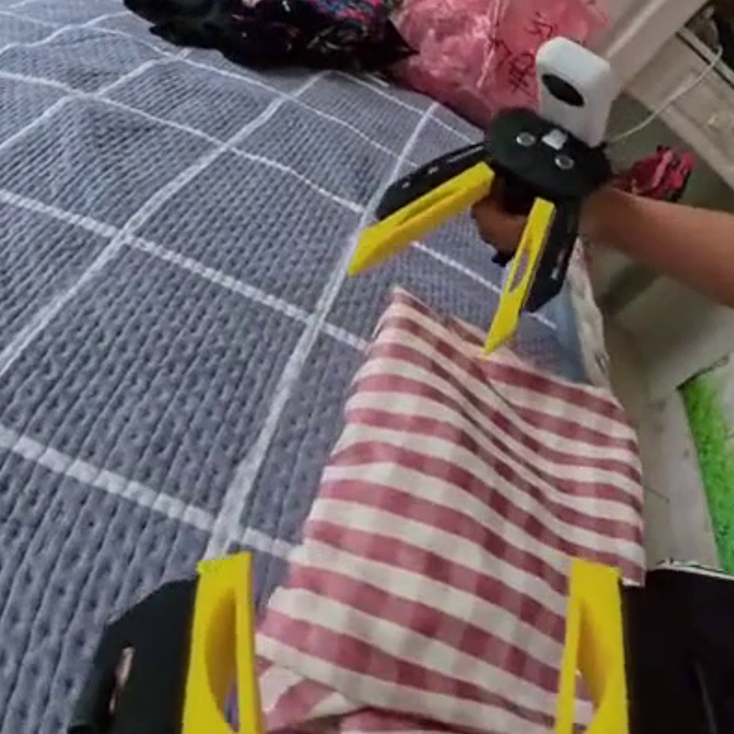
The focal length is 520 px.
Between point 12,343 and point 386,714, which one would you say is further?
point 12,343

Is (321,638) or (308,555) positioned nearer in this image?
(321,638)

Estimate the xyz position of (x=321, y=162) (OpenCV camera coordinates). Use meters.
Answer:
(-0.047, -0.212, 0.536)

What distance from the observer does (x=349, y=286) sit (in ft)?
1.371

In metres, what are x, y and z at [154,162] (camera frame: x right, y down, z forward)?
(-0.178, -0.186, 0.431)

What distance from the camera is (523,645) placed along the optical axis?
0.212m

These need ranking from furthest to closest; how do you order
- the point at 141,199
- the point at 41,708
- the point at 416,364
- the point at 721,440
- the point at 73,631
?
the point at 721,440 > the point at 141,199 > the point at 416,364 > the point at 73,631 > the point at 41,708

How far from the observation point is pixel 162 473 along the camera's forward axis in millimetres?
255

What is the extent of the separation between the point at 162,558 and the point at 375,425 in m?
0.132

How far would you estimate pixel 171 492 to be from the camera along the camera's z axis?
0.250 m

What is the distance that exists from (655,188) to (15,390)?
1189 mm

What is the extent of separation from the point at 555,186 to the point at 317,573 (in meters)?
0.250

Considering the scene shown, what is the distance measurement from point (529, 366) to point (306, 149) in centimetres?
32.9

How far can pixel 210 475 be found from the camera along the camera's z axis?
268 mm

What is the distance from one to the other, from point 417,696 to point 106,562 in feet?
0.507

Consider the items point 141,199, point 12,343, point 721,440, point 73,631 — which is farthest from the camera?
point 721,440

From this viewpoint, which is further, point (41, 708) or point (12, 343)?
point (12, 343)

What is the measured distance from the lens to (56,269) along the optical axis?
12.58 inches

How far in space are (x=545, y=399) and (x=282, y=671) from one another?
0.906 ft

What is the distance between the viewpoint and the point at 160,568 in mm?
220

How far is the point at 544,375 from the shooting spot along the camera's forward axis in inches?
15.38

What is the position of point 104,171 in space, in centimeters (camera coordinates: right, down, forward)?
(-20.4, -16.9, 39.2)

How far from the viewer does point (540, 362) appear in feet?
1.557
